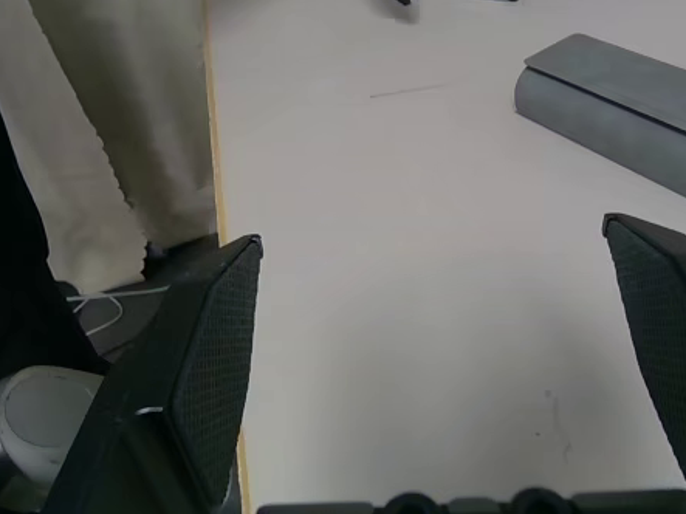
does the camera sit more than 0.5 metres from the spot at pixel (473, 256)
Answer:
no
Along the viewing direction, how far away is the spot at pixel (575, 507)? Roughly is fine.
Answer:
0.06 metres
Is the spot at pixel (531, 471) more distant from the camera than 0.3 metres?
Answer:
no
